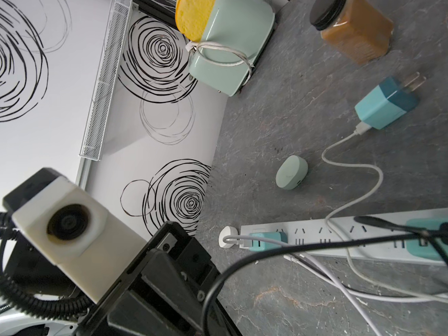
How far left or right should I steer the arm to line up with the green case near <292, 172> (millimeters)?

127 millimeters right.

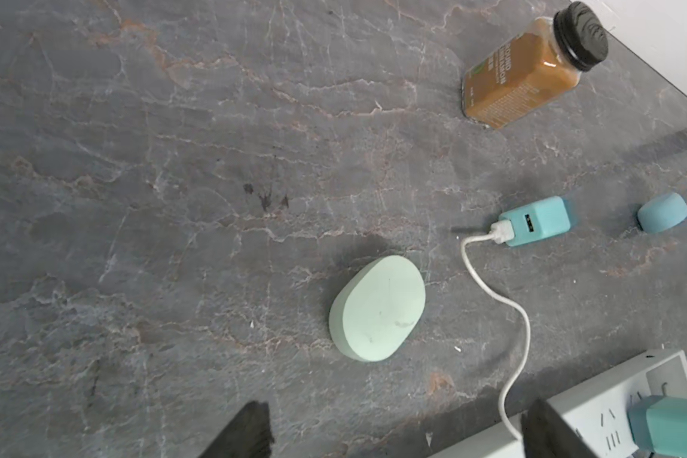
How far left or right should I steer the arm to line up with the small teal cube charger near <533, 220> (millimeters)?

103 millimeters right.

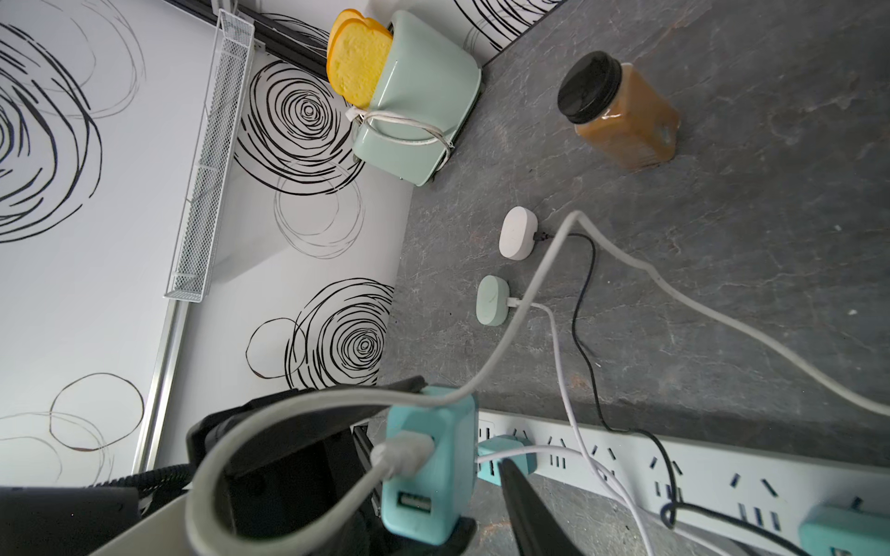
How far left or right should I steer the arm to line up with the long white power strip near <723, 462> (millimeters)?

163 millimeters right.

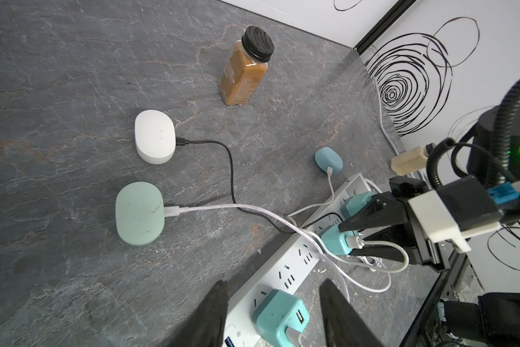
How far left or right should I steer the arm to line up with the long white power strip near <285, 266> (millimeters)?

16 millimeters right.

